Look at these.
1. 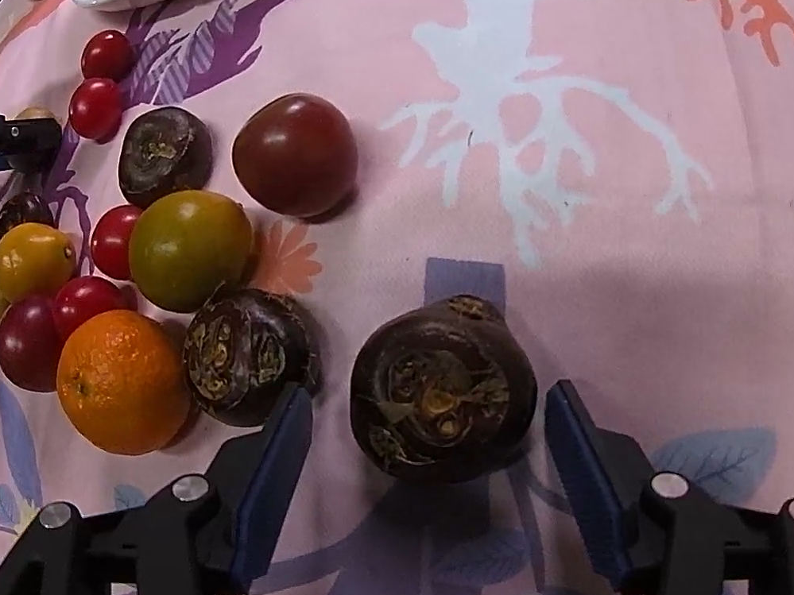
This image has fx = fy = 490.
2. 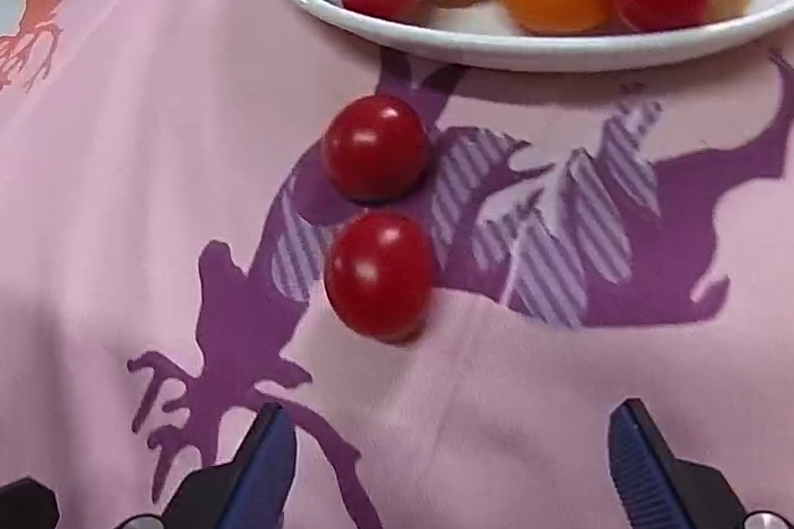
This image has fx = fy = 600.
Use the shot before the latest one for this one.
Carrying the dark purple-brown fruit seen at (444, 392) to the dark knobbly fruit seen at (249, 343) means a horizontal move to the left in the frame.
